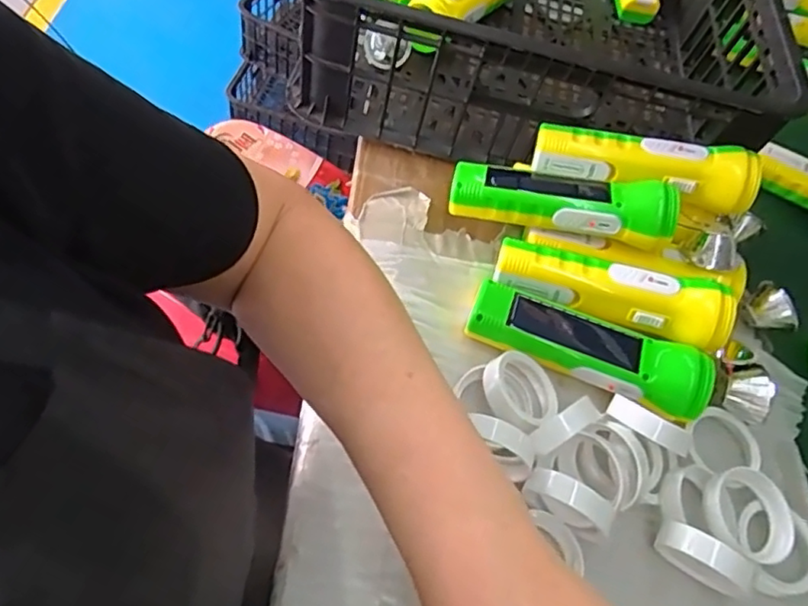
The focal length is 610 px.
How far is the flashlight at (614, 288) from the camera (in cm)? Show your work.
Opposite edges: (497, 255), (736, 324)
Real span ≈ 18.0 cm
Span in pixels = √((736 - 497)² + (324 - 255)²) = 249 px
Distance = focal length × real span / span in pixels = 610 × 18.0 / 249 = 44.1 cm
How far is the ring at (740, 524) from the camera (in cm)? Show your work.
Opposite edges: (750, 468), (750, 559)
Real span ≈ 5.6 cm
Span in pixels = 559 - 468 = 91 px
Distance = focal length × real span / span in pixels = 610 × 5.6 / 91 = 37.5 cm
